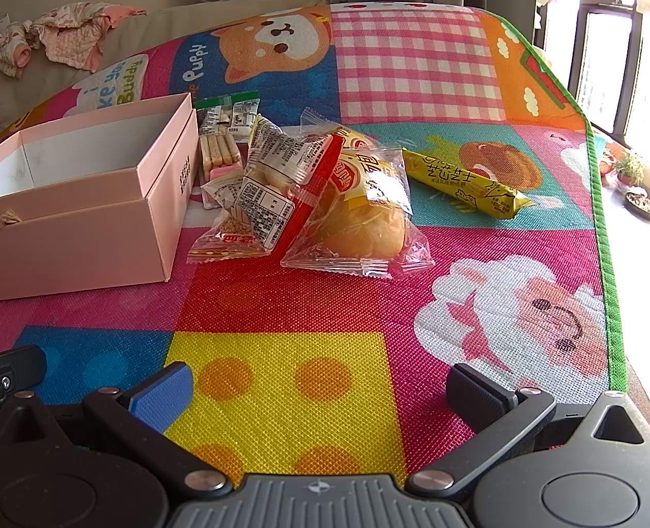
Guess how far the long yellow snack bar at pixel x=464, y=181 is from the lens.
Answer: 27.6 centimetres
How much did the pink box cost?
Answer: The photo can't show what the box cost.
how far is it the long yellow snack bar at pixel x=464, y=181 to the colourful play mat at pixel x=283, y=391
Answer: 20.9 centimetres
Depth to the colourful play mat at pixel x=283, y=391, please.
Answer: 15.1 centimetres
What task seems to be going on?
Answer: The gripper seems to be about to pick up packaged snacks, perhaps to put them in the box.
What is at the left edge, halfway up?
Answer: An open pink box
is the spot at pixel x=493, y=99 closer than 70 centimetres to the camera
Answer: yes
